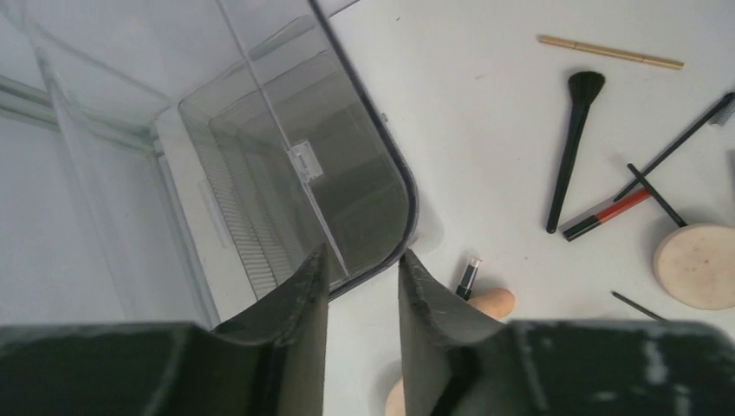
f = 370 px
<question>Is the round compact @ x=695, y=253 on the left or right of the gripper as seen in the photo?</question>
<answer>Right!</answer>
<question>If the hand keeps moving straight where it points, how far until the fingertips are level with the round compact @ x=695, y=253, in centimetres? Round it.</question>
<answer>Around 12 cm to go.</answer>
